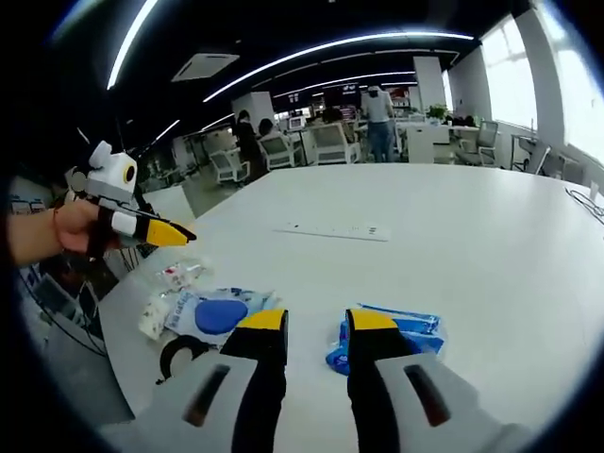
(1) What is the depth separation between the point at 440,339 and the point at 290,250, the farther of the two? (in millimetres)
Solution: about 279 millimetres
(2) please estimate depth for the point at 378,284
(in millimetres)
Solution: about 300 millimetres
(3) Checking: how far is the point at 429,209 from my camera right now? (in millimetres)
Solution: about 455 millimetres
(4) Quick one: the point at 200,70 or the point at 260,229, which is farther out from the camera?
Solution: the point at 200,70
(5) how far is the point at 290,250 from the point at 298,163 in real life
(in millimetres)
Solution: about 2923 millimetres
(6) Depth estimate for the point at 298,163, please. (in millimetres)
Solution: about 3178 millimetres
